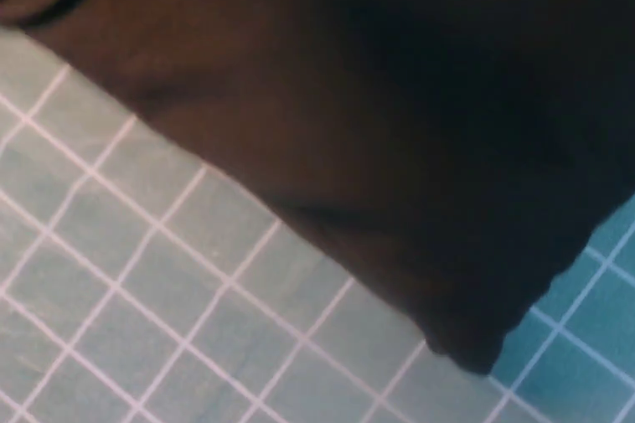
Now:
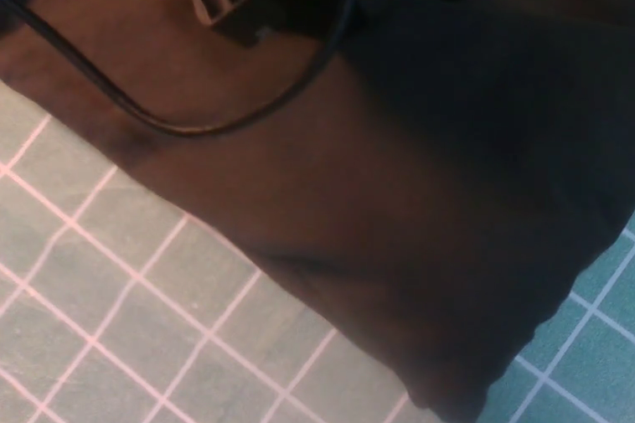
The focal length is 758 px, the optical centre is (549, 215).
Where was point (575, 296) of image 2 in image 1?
[590, 250]
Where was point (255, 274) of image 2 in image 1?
[273, 224]
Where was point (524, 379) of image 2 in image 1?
[539, 329]
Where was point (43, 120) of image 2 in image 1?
[62, 70]
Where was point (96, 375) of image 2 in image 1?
[120, 319]
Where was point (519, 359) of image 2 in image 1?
[534, 310]
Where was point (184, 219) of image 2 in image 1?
[203, 169]
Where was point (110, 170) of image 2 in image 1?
[130, 120]
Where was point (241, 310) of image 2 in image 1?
[262, 258]
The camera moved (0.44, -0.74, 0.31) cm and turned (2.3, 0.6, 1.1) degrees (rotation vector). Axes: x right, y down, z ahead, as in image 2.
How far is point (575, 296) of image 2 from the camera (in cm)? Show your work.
Same point in image 1: (590, 250)
Lens distortion: small
With the camera's turn undone = (590, 250) rotated by (-2.3, -0.6, -1.1) degrees = (583, 280)
Shift in y = 280 - 296 = -16 px
Pixels from centre = 280 - 215 = 65 px
Depth = (focal length × move down - pixels from centre × move ahead) / shift = (758 × (-0.74) - 65 × 0.31) / (-16) = (-560.92 - 20.15) / (-16) = -581.07 / (-16) = 36.3 cm
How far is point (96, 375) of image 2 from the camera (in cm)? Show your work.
Same point in image 1: (120, 319)
Lens distortion: small
With the camera's turn undone = (120, 319) rotated by (-2.3, -0.6, -1.1) degrees = (109, 359)
Shift in y = 359 - 375 = -16 px
Pixels from centre = 359 - 215 = 144 px
Depth = (focal length × move down - pixels from centre × move ahead) / shift = (758 × (-0.74) - 144 × 0.31) / (-16) = (-560.92 - 44.64) / (-16) = -605.56 / (-16) = 37.8 cm
